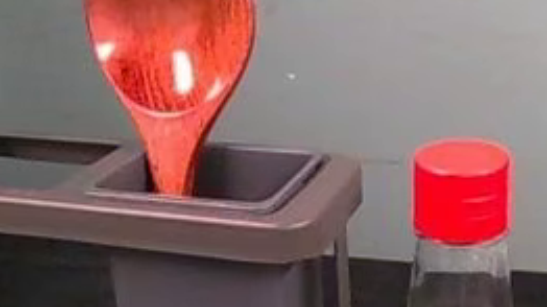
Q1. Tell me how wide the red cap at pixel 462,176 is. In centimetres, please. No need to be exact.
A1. Best guess: 3 centimetres.

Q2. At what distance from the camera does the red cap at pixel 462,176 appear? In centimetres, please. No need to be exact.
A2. The red cap at pixel 462,176 sits about 23 centimetres away.

